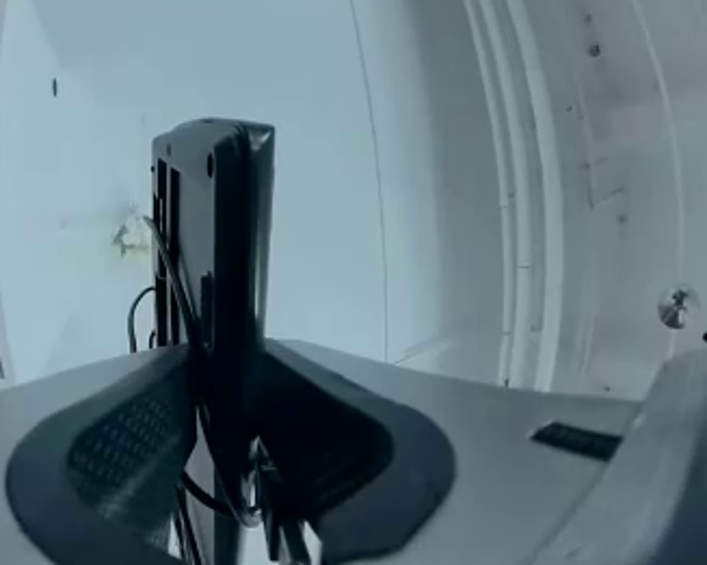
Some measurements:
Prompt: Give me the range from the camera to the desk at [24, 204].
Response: Depth: 0.48 meters.

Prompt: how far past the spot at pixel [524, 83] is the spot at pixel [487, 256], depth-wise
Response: Just about 0.82 meters.

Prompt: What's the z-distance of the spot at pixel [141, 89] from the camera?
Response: It's roughly 0.87 meters from the lens.

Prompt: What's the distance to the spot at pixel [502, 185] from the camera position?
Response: 1.77 meters, roughly.

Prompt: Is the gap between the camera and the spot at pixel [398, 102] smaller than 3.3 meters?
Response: Yes

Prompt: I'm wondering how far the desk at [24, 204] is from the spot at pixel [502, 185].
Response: roughly 2.05 meters

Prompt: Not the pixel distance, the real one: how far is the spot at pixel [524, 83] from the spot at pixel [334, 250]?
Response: Looks like 1.31 meters.

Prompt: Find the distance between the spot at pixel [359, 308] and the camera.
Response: 1.70 meters from the camera.

